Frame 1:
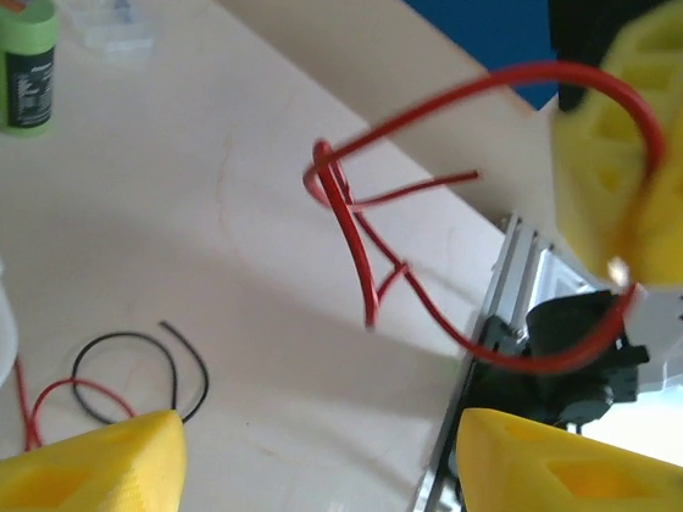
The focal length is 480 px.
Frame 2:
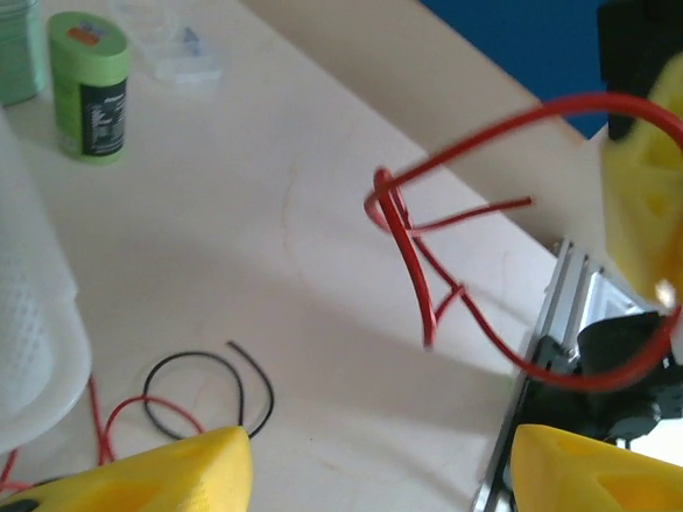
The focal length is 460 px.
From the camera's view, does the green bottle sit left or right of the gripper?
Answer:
left
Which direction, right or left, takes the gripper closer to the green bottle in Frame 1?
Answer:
left
